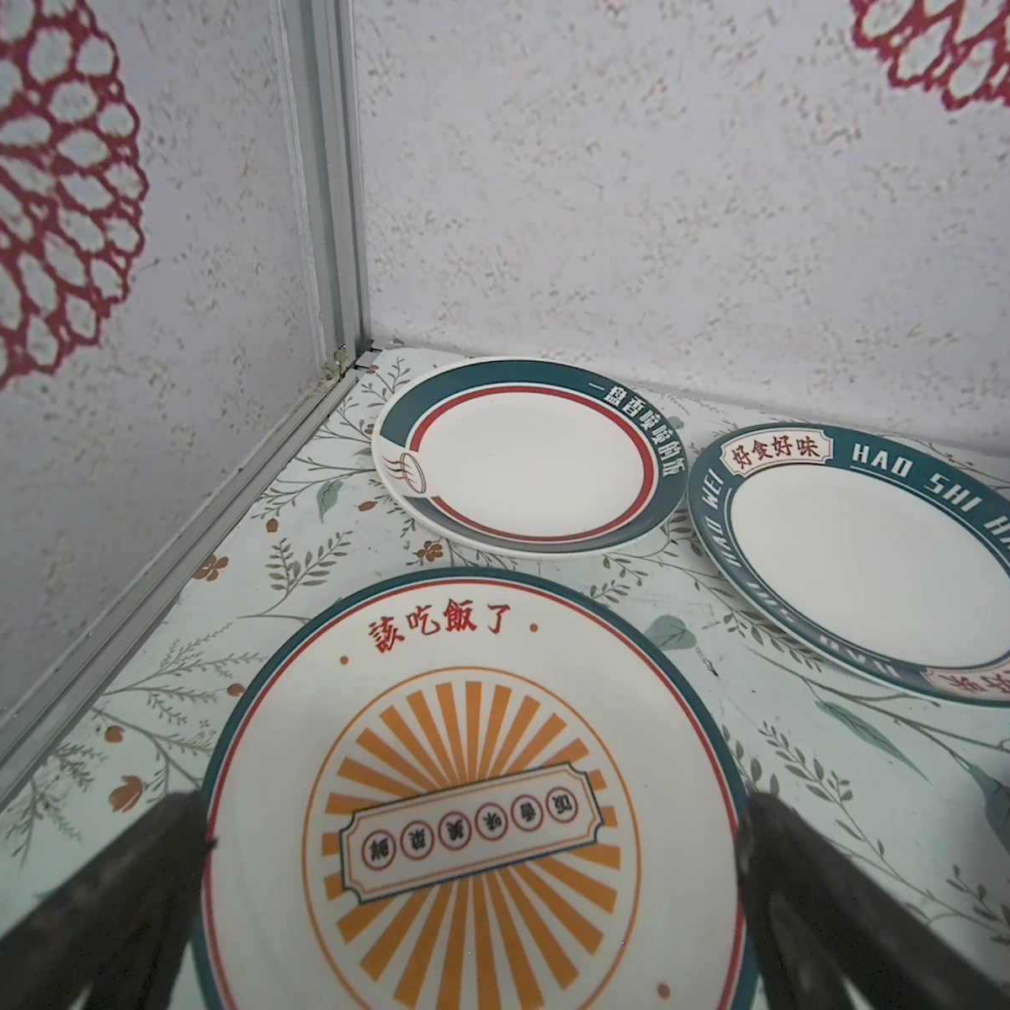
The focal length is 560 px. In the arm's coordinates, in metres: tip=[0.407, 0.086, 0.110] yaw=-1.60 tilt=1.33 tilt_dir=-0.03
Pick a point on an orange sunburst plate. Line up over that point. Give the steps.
Orange sunburst plate: at (469, 742)
Where the gripper would land: (458, 984)
Error right in the image ≈ 0.004 m
Error up in the image ≈ 0.068 m
Image right, in the arm's axes = (cos(yaw), sin(yaw)) = (cos(-1.60), sin(-1.60)) = (-0.029, -1.000)
Image up, in the arm's axes = (-sin(yaw), cos(yaw)) = (1.000, -0.029)
Move = error right · image right + error up · image up = 0.004 · (-0.029, -1.000) + 0.068 · (1.000, -0.029) = (0.068, -0.006) m
New position = tip + move = (0.407, 0.086) + (0.068, -0.006) = (0.475, 0.080) m
Length of the move = √(0.068² + (-0.006)²) = 0.068 m
Lined up before the move (within 0.02 m)? 0.068 ≥ 0.02, so no
